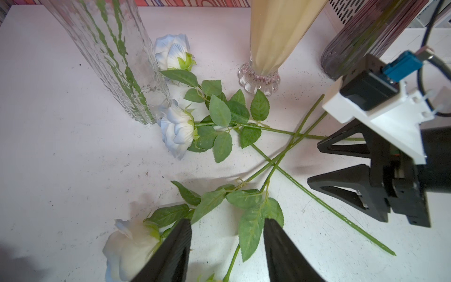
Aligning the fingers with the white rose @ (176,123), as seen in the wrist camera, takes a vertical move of 0.2 centimeters up.
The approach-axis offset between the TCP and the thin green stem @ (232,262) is 5.7 centimeters.
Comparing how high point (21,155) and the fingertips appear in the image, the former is higher.
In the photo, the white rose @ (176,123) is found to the left of the gripper.
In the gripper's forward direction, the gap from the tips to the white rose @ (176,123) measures 15.2 centimeters.
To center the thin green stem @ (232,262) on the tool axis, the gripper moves 0.9 centimeters right and 14.9 centimeters down.
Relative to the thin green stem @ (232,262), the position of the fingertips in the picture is higher.
